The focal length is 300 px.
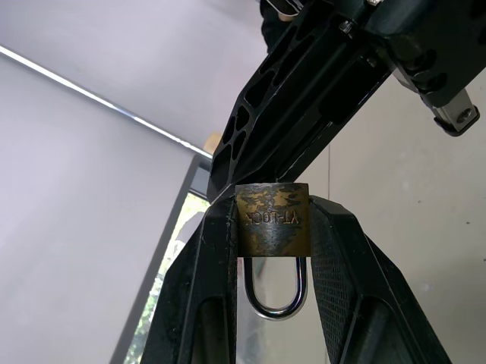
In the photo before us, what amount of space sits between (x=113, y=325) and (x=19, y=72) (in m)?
0.796

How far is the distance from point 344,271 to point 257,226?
0.035m

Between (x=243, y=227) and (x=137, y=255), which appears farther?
(x=137, y=255)

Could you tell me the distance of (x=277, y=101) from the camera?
0.308 ft

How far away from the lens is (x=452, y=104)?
96 millimetres

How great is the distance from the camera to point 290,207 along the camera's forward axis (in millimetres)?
94

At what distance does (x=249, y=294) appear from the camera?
10.0 cm

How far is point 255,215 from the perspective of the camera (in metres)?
0.094

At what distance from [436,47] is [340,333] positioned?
0.238 ft

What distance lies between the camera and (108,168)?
887mm

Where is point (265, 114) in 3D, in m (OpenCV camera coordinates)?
(0.007, -0.022, 0.096)

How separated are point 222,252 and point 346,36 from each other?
2.75 inches

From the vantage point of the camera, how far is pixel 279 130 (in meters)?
0.098

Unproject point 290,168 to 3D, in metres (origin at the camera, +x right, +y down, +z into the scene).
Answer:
(0.016, -0.005, 0.106)

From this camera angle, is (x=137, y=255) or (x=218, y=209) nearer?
(x=218, y=209)

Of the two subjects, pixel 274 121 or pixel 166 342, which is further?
pixel 274 121

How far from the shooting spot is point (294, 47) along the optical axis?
0.093m
